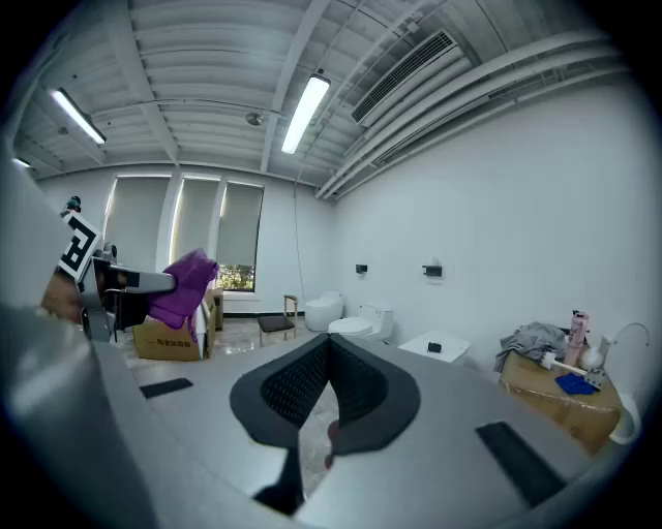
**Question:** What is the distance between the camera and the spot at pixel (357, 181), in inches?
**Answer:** Somewhere near 100.3in.

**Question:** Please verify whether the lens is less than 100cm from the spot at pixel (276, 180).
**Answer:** No.

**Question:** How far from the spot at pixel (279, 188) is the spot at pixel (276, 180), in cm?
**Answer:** About 19.2cm.

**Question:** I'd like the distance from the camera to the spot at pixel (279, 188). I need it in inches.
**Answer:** About 113.0in.

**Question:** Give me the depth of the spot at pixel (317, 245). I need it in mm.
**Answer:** Its depth is about 3136mm.

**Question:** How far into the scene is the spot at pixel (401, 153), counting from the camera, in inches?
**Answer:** Approximately 66.0in.

